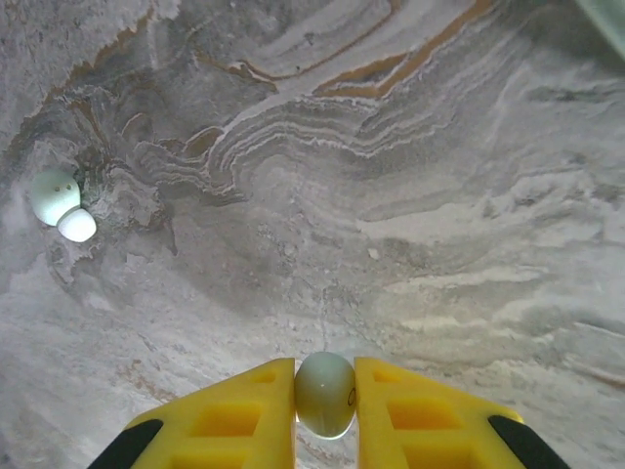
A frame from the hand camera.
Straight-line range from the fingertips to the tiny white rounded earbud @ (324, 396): 0.5 inches.
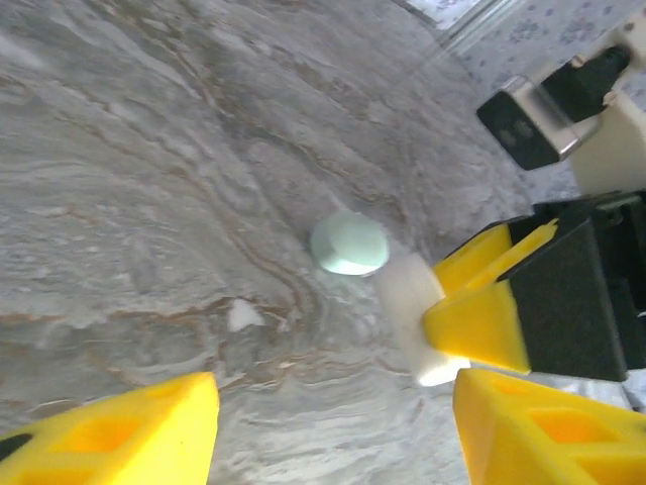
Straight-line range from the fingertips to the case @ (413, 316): 3.1 inches.
